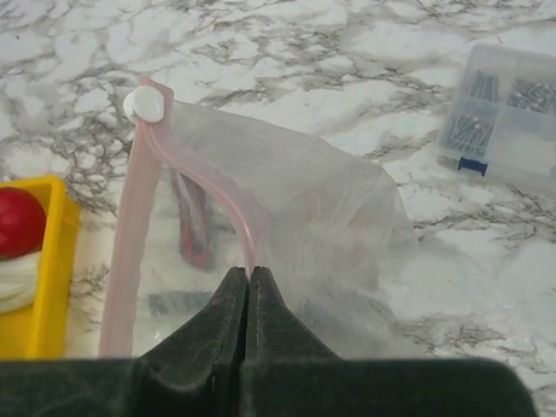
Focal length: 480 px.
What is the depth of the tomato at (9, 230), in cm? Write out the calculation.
Physical size ≈ 8.1 cm
Edges: (9, 187), (9, 257)
Size in the image = 257 - 187 = 70 px
Distance = focal length * physical size / size in the image = 480 * 8.1 / 70 = 55.5 cm
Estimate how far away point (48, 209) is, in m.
0.539
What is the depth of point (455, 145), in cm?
47.5
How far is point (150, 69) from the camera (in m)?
0.664
